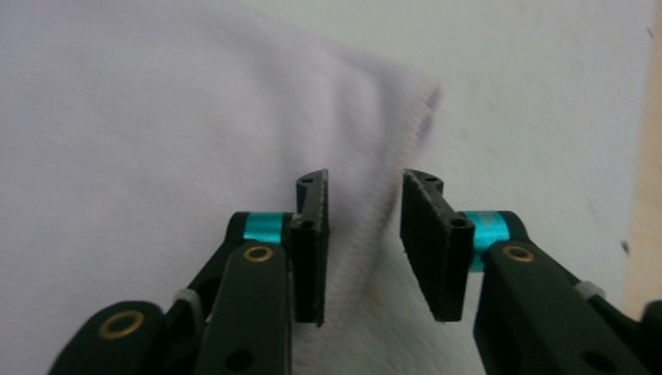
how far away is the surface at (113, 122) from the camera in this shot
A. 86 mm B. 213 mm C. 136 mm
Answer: C. 136 mm
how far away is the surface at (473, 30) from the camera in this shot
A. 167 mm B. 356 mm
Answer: A. 167 mm
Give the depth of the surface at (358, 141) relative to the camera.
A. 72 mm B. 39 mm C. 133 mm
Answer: C. 133 mm
